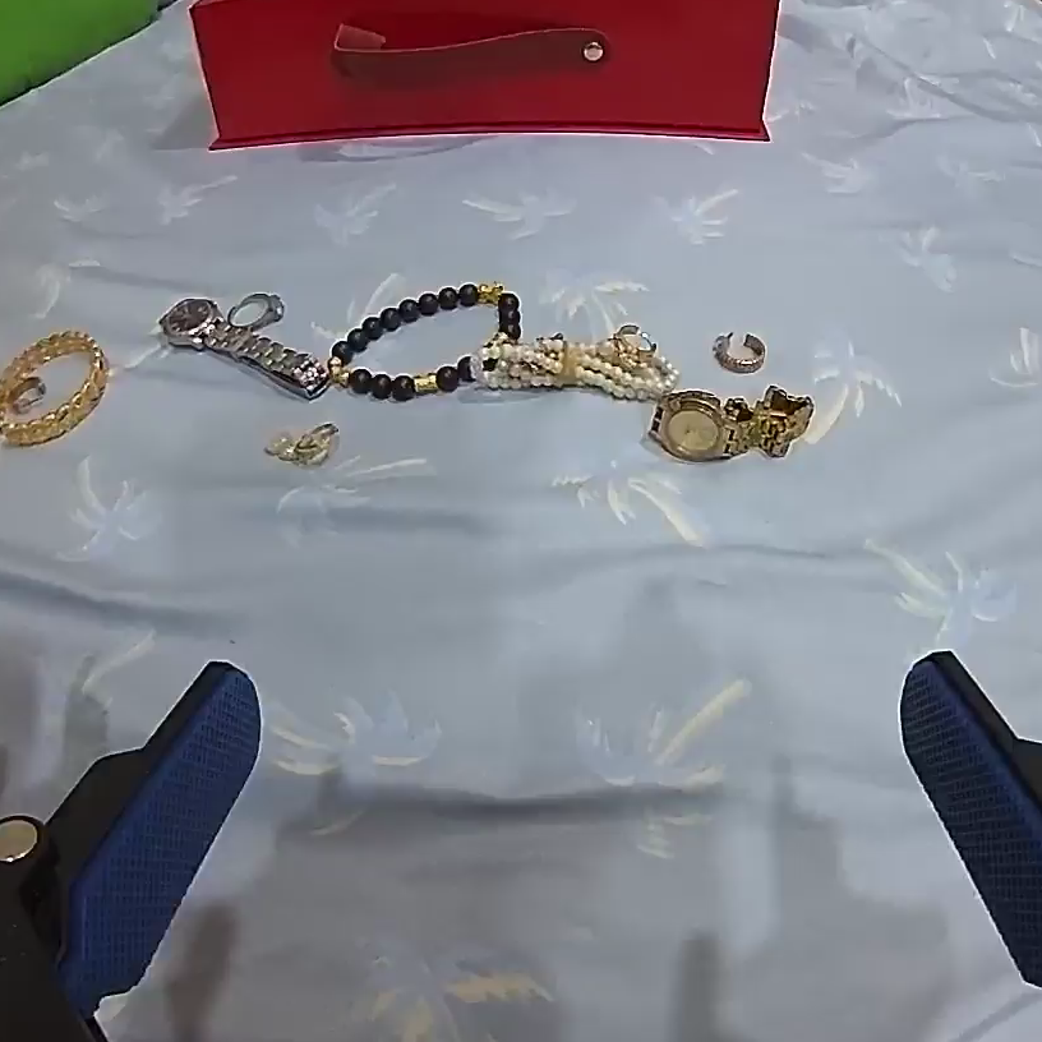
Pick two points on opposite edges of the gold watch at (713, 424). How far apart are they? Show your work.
Physical size ≈ 5.2 cm
Edge pixels: (651, 427), (808, 422)
Apparent size = √((808 - 651)² + (427 - 422)²) = 157 px
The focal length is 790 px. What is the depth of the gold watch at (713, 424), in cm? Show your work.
Distance = focal length × physical size / apparent size = 790 × 5.2 / 157 = 26.2 cm
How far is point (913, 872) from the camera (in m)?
0.158
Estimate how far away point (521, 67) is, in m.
0.378
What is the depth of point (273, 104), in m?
0.396
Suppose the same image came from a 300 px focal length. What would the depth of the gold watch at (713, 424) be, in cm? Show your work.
Distance = focal length × physical size / apparent size = 300 × 5.2 / 157 = 9.9 cm
